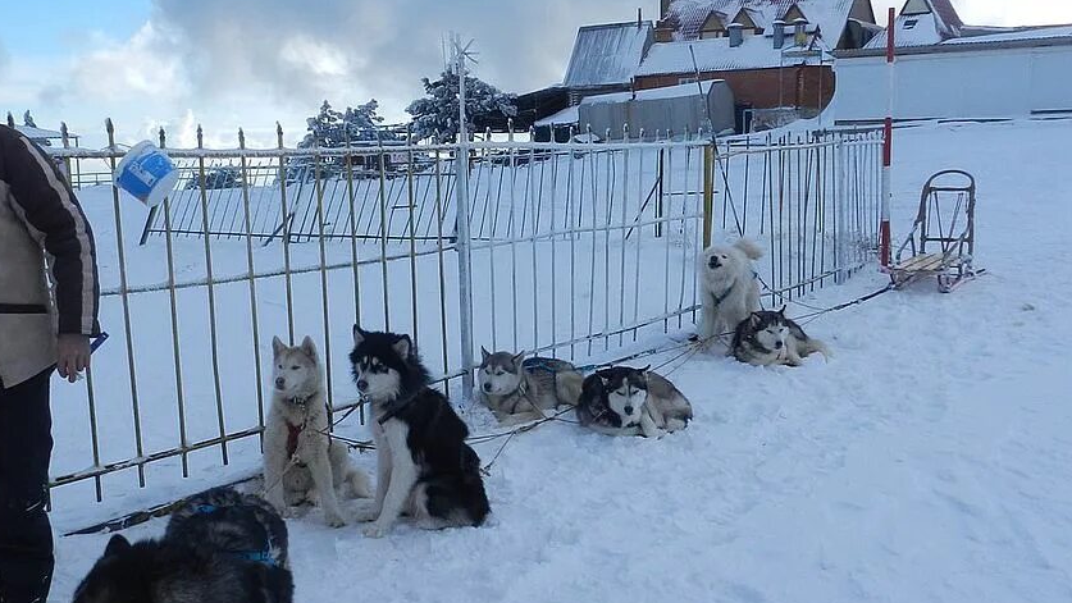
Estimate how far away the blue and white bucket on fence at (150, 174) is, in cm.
372.3
